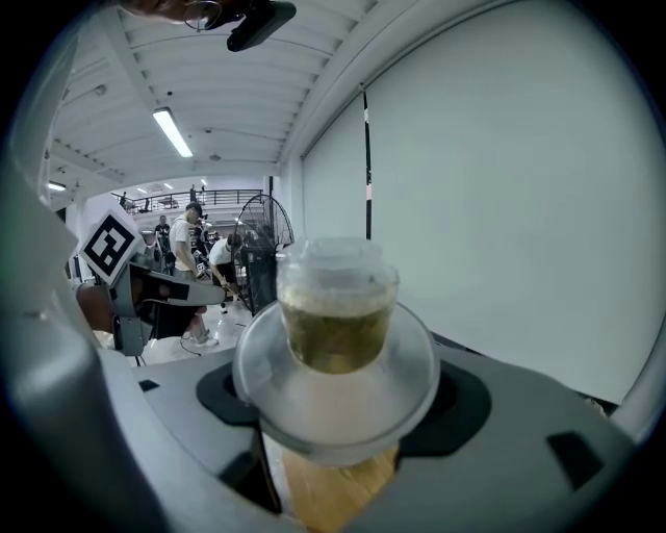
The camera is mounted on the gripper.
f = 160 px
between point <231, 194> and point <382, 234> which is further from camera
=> point <231, 194>
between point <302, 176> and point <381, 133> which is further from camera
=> point <302, 176>
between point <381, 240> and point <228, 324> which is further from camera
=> point <228, 324>
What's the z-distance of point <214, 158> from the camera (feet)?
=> 5.9
